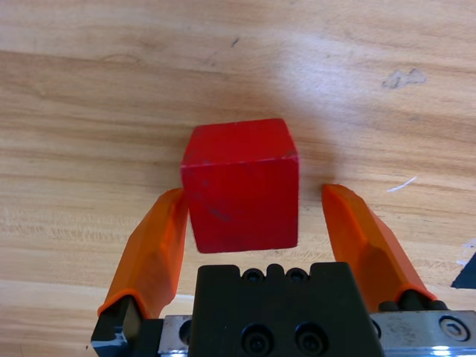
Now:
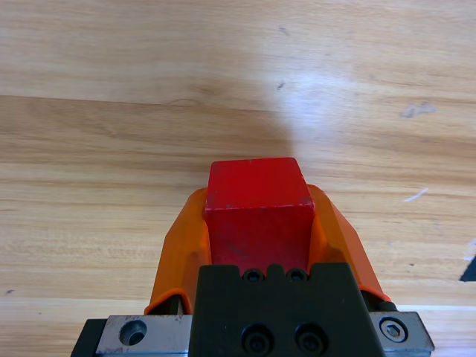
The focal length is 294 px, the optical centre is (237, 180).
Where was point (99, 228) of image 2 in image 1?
[39, 205]
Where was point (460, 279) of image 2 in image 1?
[451, 285]
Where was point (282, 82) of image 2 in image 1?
[237, 37]
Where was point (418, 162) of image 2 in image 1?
[404, 145]
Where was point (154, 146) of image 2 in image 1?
[91, 111]
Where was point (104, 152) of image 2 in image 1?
[35, 116]
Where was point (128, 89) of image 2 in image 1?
[54, 40]
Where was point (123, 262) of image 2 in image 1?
[69, 245]
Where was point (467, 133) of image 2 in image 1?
[465, 111]
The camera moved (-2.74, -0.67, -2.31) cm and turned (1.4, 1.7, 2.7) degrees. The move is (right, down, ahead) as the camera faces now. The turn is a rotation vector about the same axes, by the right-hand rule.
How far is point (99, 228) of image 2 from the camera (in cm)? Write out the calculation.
Same point in image 1: (39, 205)
Lens distortion: small
With the camera's turn undone = (39, 205) rotated by (-1.4, -1.7, -2.7) degrees = (27, 223)
Disparity in x = 27 - 99 = -72 px
Pixels from centre = 27 - 237 = -210 px
Depth = (focal length * move right - pixels from centre * move ahead) / disparity = (294 * (-2.74) - (-210) * (-2.31)) / (-72) = (-805.56 - 485.1) / (-72) = -1290.66 / (-72) = 17.9 cm
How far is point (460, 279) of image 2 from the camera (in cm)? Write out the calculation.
Same point in image 1: (451, 285)
Lens distortion: small
With the camera's turn undone = (451, 285) rotated by (-1.4, -1.7, -2.7) degrees = (444, 281)
Disparity in x = 444 - 460 = -16 px
Pixels from centre = 444 - 237 = 207 px
Depth = (focal length * move right - pixels from centre * move ahead) / disparity = (294 * (-2.74) - 207 * (-2.31)) / (-16) = (-805.56 - (-478.17)) / (-16) = -327.39 / (-16) = 20.5 cm
